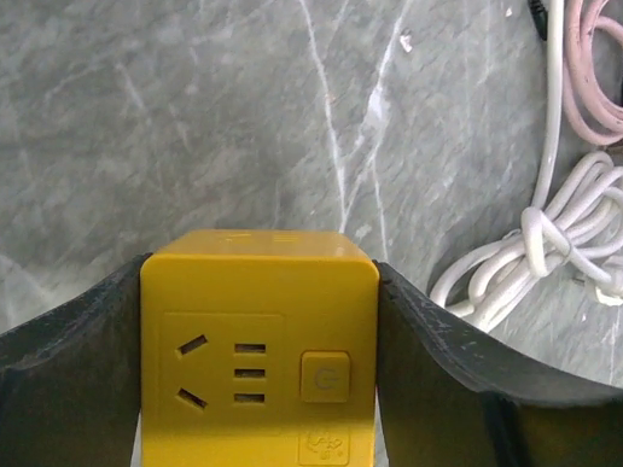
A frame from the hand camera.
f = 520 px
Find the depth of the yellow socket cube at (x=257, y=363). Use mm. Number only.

126

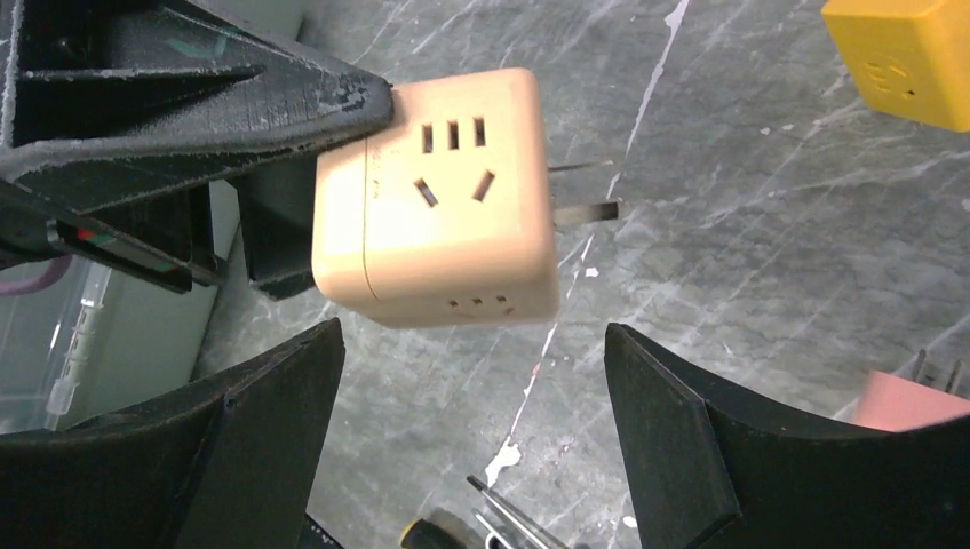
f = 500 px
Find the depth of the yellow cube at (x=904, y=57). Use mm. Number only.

196

